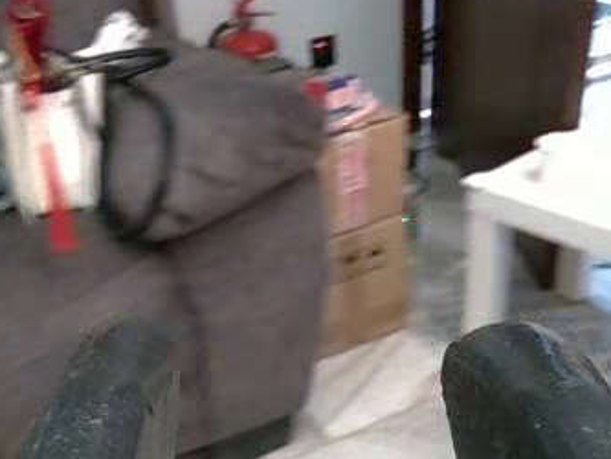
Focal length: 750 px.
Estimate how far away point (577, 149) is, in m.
1.060
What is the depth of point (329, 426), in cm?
119.5
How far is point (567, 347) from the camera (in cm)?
9.0
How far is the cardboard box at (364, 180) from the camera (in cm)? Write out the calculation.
Actual size ≈ 16.5 cm
Opposite edges: (364, 127), (364, 226)
Size in pixels = 226 - 127 = 99 px
Distance = focal length * actual size / size in pixels = 750 * 16.5 / 99 = 125.0 cm
